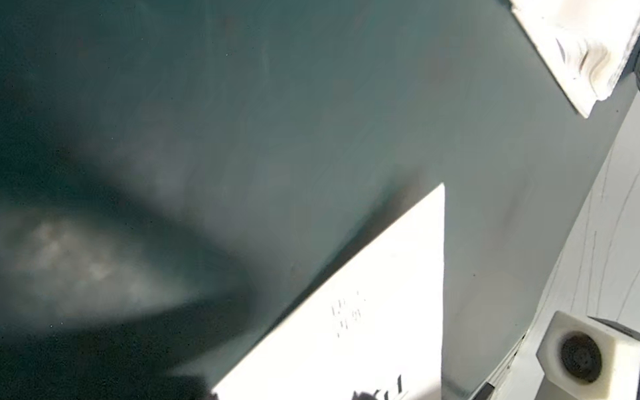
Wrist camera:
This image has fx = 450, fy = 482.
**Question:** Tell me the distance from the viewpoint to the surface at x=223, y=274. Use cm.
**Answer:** 8.7 cm

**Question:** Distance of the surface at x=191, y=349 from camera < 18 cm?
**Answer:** yes

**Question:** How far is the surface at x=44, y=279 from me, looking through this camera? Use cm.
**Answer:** 5.9 cm

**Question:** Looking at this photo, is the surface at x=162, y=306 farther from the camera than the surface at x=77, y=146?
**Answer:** yes

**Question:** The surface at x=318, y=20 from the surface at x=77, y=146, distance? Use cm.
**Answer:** 4.3 cm

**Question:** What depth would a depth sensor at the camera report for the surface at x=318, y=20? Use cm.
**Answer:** 7.5 cm

